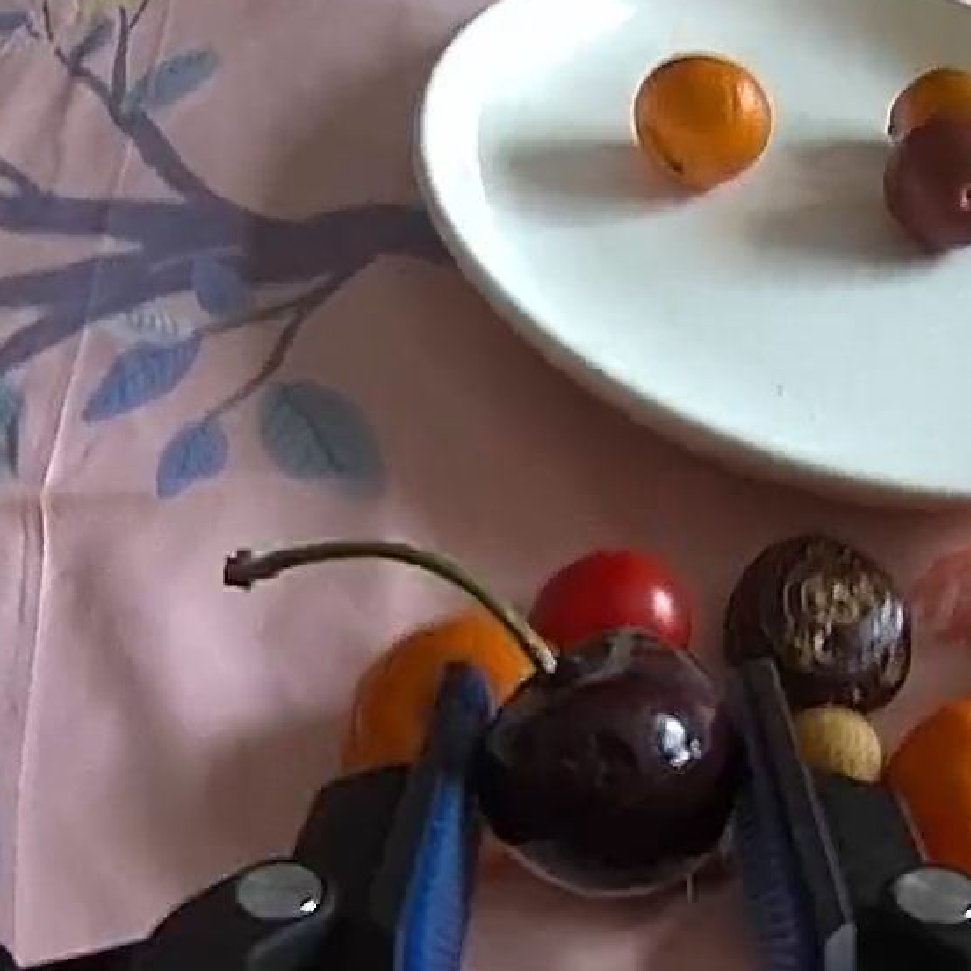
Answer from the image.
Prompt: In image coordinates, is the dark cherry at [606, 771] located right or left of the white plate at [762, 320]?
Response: left

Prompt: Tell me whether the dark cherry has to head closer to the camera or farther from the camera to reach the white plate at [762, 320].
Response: farther

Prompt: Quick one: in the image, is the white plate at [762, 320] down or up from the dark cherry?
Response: up

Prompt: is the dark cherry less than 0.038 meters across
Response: yes

